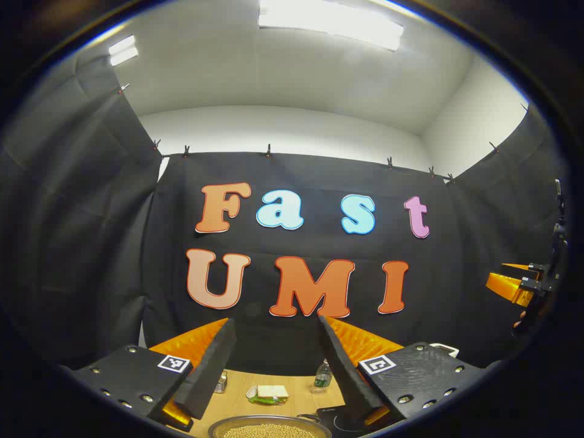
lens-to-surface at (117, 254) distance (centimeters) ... 57.2
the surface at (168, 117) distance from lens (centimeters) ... 198.0
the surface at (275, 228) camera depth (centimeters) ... 89.7
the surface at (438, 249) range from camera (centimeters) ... 87.3
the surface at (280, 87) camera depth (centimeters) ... 183.3
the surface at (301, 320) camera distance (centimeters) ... 70.8
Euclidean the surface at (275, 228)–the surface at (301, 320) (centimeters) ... 49.1
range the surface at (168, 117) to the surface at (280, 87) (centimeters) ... 164.3
